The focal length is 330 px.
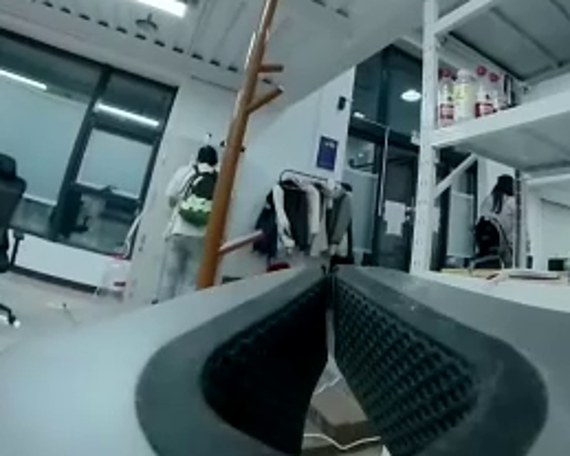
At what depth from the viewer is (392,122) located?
539.4cm

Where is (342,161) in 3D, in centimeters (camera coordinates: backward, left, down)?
(-462.2, -80.5, -90.9)

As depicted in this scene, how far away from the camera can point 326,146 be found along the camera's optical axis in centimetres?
452.2

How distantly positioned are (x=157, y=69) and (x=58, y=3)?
4.642 feet

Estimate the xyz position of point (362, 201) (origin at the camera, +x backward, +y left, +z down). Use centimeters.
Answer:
(-517.5, -119.4, -38.1)

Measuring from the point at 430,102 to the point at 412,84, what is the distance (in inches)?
215.25

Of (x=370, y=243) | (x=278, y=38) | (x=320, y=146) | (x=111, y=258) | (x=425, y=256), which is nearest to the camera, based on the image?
(x=425, y=256)

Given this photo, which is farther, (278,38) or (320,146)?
(320,146)

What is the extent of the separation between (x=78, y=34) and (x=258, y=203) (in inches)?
116.88

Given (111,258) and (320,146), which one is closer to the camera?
(111,258)

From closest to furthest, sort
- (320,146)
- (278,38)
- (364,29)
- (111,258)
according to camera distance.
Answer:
(364,29) < (278,38) < (111,258) < (320,146)

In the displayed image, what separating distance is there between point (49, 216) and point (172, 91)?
7.035 feet

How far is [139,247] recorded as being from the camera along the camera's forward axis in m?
3.312

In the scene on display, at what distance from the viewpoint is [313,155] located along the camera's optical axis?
4443 mm

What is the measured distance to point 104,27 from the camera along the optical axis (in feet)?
10.557

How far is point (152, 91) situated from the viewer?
3906mm

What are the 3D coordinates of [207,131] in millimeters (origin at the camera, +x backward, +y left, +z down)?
(-3894, 951, -1124)

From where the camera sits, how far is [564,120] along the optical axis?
2.153 ft

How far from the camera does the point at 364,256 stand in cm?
521.7

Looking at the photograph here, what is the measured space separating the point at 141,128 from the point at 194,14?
5.545 ft

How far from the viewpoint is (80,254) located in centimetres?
370.0

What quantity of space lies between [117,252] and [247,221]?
1590mm

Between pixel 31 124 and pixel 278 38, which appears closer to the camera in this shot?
pixel 278 38
